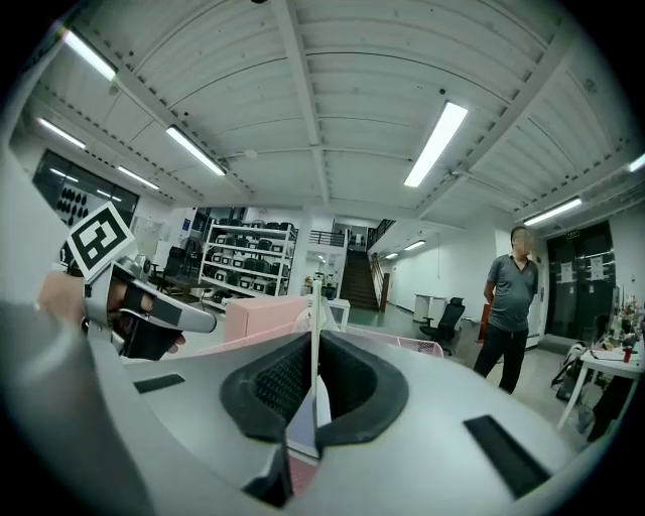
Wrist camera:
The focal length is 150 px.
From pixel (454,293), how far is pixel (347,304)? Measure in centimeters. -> 255.4cm.
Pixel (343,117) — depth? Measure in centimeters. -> 134.9cm.
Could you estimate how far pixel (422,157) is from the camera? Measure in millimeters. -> 1224mm.
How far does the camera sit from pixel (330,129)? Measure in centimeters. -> 154.5cm.
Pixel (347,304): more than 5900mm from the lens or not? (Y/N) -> N.
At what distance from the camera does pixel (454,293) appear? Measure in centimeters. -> 269.6cm.
